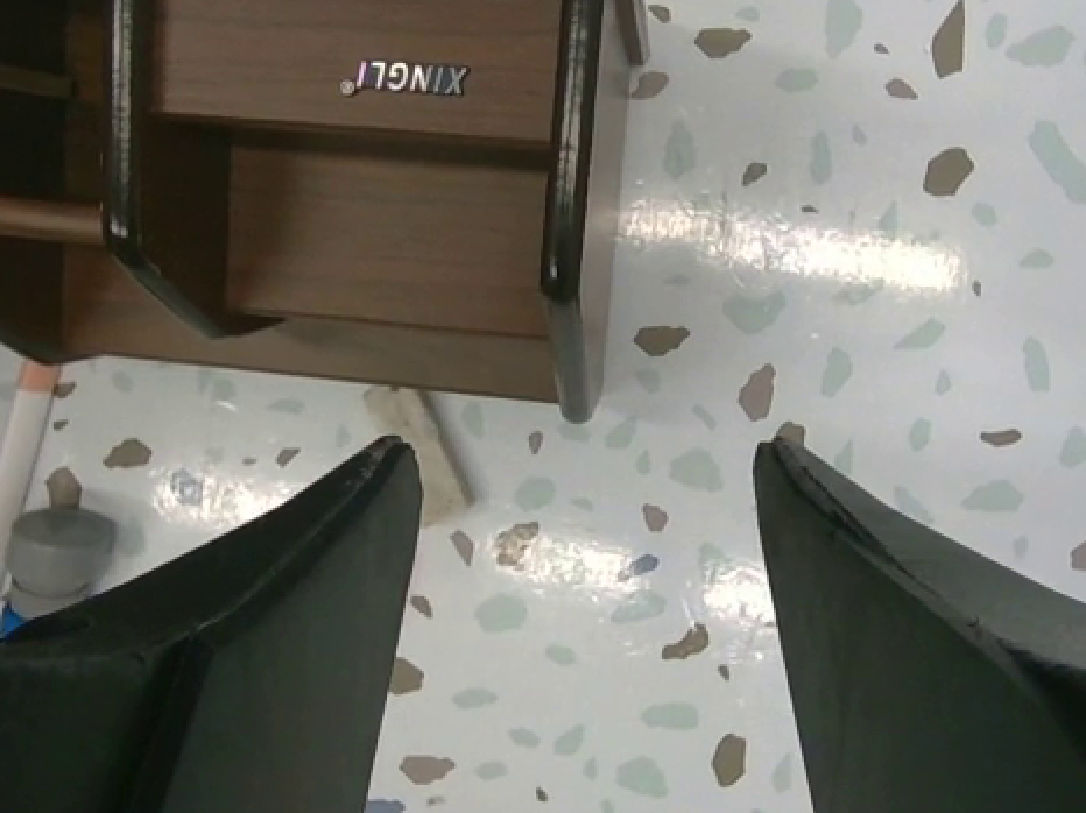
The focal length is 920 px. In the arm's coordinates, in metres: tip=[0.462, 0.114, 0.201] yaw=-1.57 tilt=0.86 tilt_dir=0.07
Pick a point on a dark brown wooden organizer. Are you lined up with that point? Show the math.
Dark brown wooden organizer: pixel (579, 115)
Spot straight below the gripper: (628, 377)
Gap right in the image ~ -0.005 m
Gap up in the image ~ 0.065 m
Image right, in the arm's axes = (cos(yaw), sin(yaw)) = (cos(-1.57), sin(-1.57)) = (0.001, -1.000)
Image up, in the arm's axes = (-sin(yaw), cos(yaw)) = (1.000, 0.001)
Move = gap right * image right + gap up * image up = -0.005 * (0.001, -1.000) + 0.065 * (1.000, 0.001) = (0.065, 0.005) m
New position = tip + move = (0.462, 0.114) + (0.065, 0.005) = (0.527, 0.119) m
Distance to move = sqrt(0.065**2 + 0.005**2) = 0.065 m
Lined up (within 0.02 m)? 0.065 >= 0.02, so no
